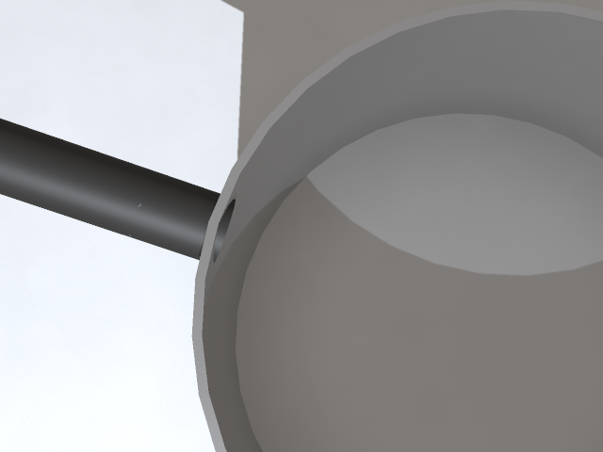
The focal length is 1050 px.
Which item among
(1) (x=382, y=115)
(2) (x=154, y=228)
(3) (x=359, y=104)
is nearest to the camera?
(2) (x=154, y=228)

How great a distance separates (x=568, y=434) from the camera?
41.5cm

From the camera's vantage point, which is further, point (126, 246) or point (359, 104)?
point (126, 246)

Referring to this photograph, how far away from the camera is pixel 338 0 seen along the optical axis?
1.469 feet

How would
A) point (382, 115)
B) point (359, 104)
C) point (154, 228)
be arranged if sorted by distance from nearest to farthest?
point (154, 228) → point (359, 104) → point (382, 115)

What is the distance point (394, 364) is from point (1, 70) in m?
0.20

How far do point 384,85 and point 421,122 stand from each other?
6.3 centimetres

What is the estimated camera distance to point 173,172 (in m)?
0.44

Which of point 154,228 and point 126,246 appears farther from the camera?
point 126,246

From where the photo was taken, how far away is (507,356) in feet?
1.38

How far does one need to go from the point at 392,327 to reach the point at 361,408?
0.04 m

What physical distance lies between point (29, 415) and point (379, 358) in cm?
14.2

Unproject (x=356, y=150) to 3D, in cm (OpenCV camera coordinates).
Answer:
(2.3, -3.1, 43.3)

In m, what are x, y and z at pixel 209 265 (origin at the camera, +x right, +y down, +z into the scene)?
(-0.028, 0.012, 0.316)

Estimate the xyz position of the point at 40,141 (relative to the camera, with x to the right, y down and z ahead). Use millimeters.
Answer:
(-78, -25, 312)

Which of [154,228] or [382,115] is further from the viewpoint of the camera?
[382,115]

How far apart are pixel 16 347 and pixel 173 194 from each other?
145 millimetres

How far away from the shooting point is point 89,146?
43.8cm

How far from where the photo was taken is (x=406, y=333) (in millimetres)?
421

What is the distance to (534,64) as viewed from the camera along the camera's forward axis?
37.2cm

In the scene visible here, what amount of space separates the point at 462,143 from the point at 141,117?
13.4 cm

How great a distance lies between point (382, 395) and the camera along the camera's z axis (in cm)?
41.7

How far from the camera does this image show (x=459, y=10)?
1.071 feet
